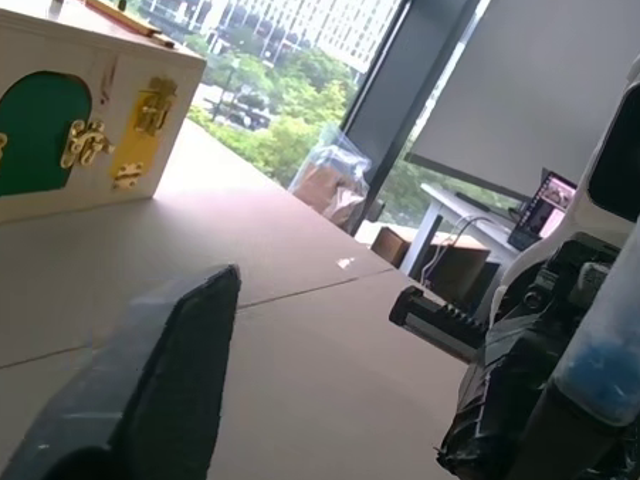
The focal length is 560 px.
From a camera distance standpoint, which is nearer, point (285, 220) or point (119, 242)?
point (119, 242)

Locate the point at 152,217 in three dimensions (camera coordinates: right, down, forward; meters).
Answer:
(-0.139, -0.018, 0.483)

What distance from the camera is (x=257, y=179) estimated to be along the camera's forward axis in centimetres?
74.2

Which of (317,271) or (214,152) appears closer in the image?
(317,271)

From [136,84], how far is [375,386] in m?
0.278

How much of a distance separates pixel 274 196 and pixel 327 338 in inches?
12.29

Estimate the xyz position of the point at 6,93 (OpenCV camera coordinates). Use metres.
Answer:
(-0.177, -0.083, 0.332)

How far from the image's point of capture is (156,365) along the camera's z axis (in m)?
0.069

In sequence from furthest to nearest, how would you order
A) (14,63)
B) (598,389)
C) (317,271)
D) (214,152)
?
1. (214,152)
2. (317,271)
3. (14,63)
4. (598,389)

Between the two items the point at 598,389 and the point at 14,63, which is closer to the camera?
the point at 598,389

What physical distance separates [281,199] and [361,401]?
1.265 feet

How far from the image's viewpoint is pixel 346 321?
1.572 feet

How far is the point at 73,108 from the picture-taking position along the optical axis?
0.379 meters

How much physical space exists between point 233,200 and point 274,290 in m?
0.185

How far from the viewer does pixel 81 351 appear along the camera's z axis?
30.4 centimetres

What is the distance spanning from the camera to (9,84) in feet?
1.086

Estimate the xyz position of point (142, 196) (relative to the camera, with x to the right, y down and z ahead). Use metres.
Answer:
(-0.154, -0.038, 0.505)

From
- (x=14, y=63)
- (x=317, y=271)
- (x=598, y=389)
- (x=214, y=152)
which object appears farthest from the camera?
(x=214, y=152)

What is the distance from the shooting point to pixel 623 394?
7.5 centimetres

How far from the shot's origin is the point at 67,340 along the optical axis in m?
0.306

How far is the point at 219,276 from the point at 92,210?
0.383 metres

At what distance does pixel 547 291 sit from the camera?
170 millimetres

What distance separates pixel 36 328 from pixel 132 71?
0.195 meters
